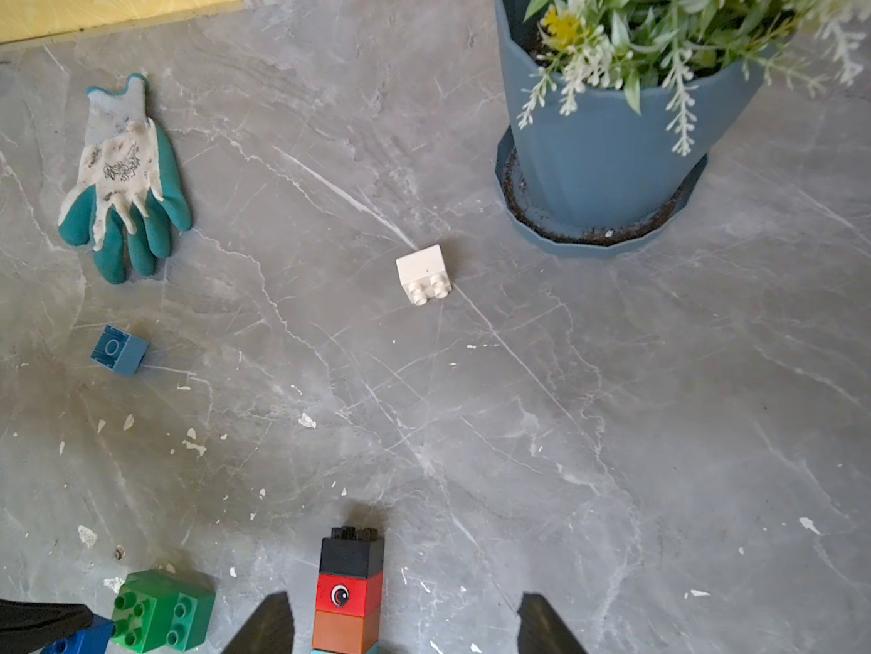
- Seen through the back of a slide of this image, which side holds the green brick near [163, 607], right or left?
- Right.
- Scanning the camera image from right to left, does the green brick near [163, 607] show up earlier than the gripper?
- No.
